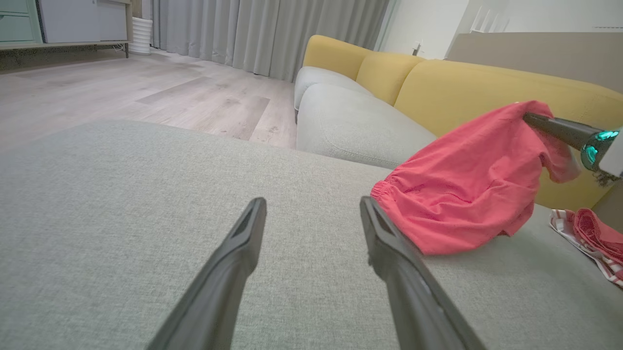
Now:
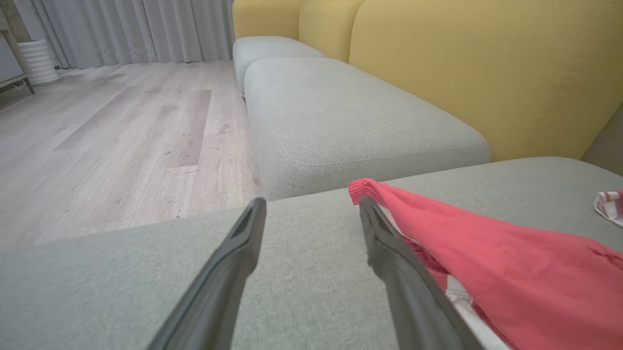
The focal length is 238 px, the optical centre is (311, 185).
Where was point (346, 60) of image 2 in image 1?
[392, 104]
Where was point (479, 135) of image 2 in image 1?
hidden
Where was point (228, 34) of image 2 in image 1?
[297, 62]
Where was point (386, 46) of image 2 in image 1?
[428, 100]
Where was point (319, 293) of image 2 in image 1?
[340, 182]
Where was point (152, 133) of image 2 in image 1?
[214, 114]
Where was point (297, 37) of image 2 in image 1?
[355, 78]
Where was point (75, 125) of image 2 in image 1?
[156, 90]
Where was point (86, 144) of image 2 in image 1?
[161, 105]
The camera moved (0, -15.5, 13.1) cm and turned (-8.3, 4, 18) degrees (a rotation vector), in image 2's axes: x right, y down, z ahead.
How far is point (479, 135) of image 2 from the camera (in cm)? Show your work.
Match in image 1: hidden, so can't triangulate
Depth by eye ≈ 59.4 cm
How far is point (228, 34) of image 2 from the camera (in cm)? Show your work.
Match in image 1: (297, 62)
Lens distortion: small
Corrected for the turn = (297, 62) rotated by (8.3, -4, -18) degrees = (231, 28)
Disparity in y = 28 - 34 = -6 px, too small to triangulate
Depth by eye ≈ 292.4 cm
